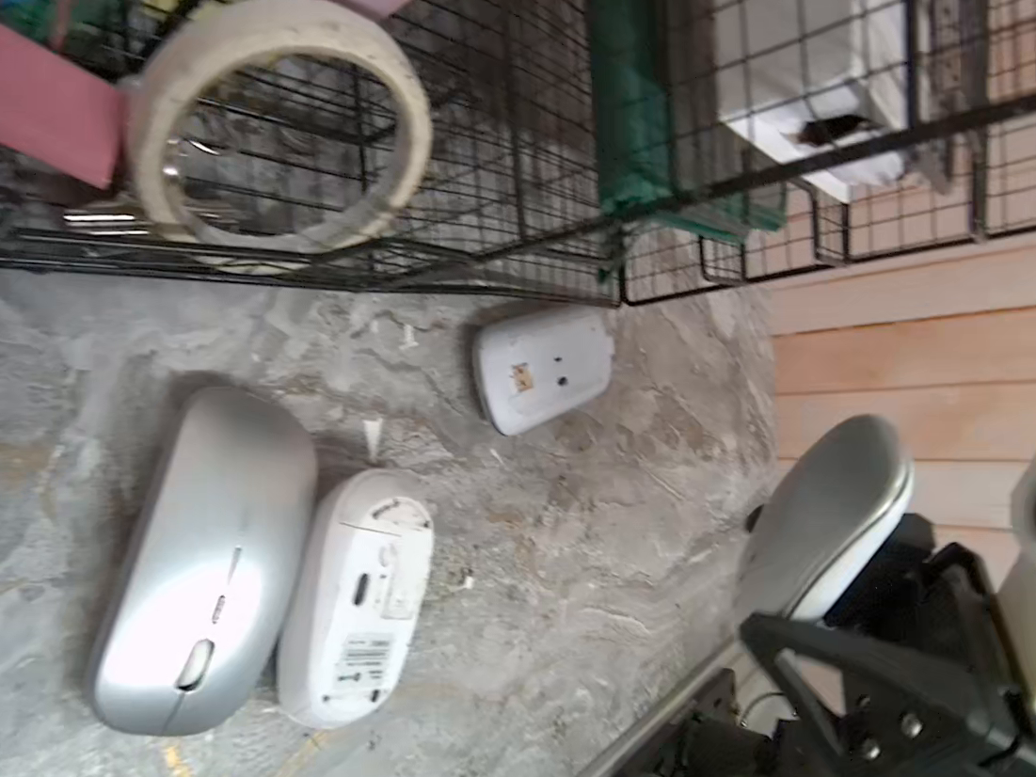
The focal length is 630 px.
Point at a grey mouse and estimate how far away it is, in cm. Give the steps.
Location: (190, 632)
Endpoints: (132, 543), (290, 597)
Apparent span = √((290 − 132)² + (597 − 543)²) = 167 px
True span ≈ 5.3 cm
Distance from the camera = focal length × true span ÷ apparent span = 630 × 5.3 ÷ 167 = 20.0 cm
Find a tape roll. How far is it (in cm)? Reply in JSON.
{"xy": [252, 32], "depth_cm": 15.8}
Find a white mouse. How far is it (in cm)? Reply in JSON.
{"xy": [353, 616], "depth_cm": 24.1}
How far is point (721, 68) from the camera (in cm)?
19.9
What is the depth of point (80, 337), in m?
0.199
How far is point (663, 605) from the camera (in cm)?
49.1
